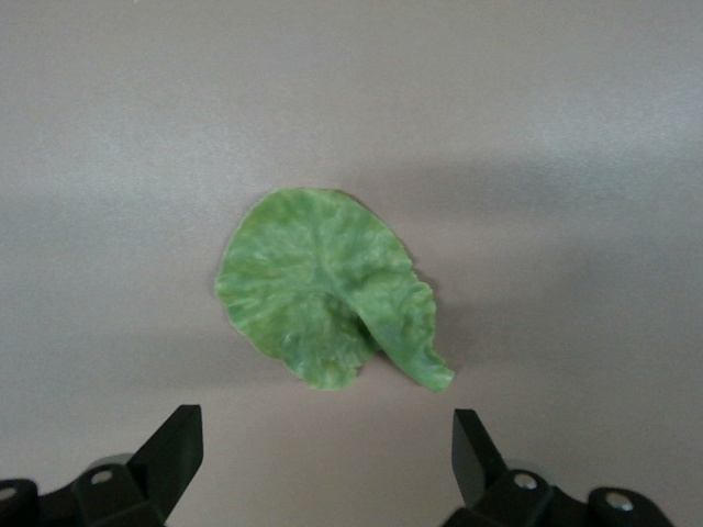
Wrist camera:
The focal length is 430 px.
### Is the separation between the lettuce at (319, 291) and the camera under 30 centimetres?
Yes.

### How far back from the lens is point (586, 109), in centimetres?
23.0 centimetres.

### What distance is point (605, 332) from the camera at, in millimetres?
253 millimetres.

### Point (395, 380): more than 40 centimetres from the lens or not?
No.

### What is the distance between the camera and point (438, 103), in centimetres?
23.0 centimetres.

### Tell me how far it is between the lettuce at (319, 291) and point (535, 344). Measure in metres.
0.133 metres.

